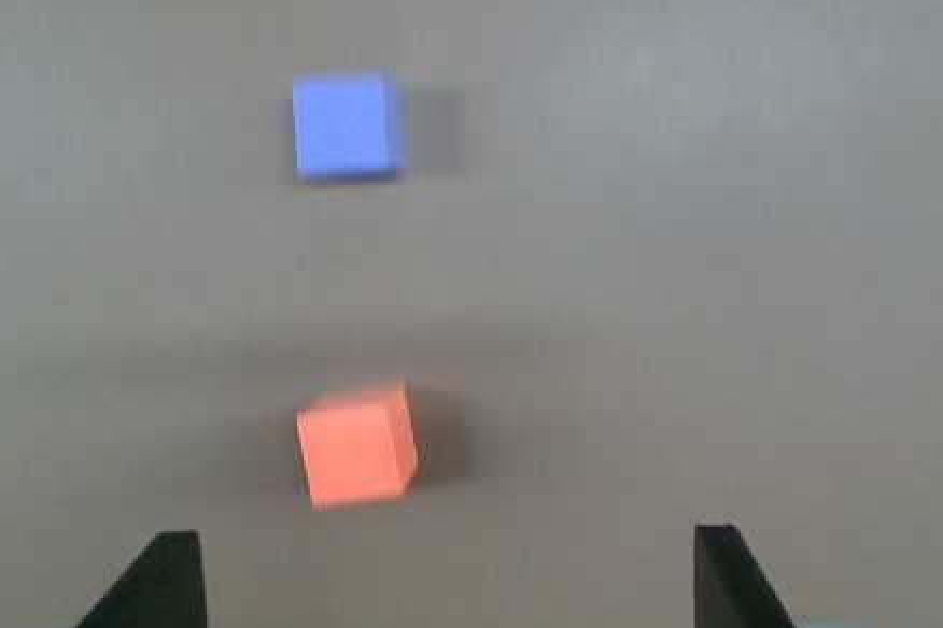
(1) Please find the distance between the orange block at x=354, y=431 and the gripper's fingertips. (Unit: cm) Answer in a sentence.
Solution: Measured from the fingertips, the orange block at x=354, y=431 is 39.8 cm away.
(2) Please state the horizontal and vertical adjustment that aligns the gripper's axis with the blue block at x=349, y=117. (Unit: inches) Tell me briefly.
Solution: Go 3.3 in to the left and 3.7 in up.
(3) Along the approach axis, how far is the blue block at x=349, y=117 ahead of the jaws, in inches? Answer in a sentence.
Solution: The axial distance from the jaws to the blue block at x=349, y=117 is 15.0 in.
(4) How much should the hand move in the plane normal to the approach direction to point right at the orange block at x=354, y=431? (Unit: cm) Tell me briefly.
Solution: It's 8.4 cm to the left and 11.0 cm down.
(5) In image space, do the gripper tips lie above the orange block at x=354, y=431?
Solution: No.
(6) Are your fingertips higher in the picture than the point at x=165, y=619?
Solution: Yes.
